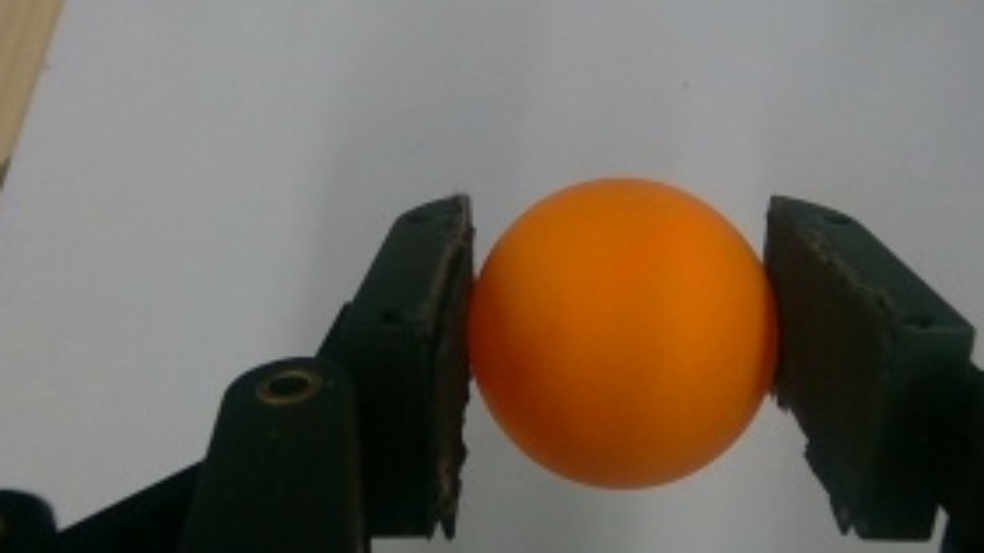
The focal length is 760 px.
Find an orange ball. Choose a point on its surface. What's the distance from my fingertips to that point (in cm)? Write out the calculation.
Where the fingertips would meet: at (618, 260), depth ≈ 11.4 cm
Orange ball: at (621, 302), depth ≈ 7.9 cm
Forward = object depth - fingertip depth = 7.9 - 11.4 = -3.5 cm
Right of the fingertips ≈ -0.3 cm
Down from the fingertips ≈ 0.2 cm
Distance = √(forward² + right² + down²) = √((-3.5)² + (-0.3)² + 0.2²) = 3.5 cm
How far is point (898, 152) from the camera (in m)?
0.22
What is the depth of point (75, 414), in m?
0.26
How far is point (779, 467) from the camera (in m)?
0.20
